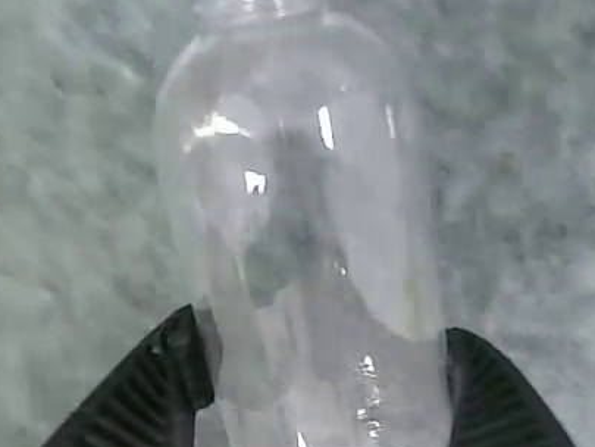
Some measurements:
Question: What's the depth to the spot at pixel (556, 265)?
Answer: That's 13.3 centimetres.

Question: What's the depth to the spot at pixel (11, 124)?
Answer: That's 12.6 centimetres.

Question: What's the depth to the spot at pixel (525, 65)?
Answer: That's 11.9 centimetres.

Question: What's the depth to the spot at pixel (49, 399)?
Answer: That's 14.7 centimetres.

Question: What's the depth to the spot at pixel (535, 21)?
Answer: That's 11.6 centimetres.

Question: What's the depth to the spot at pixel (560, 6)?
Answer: That's 11.5 centimetres.

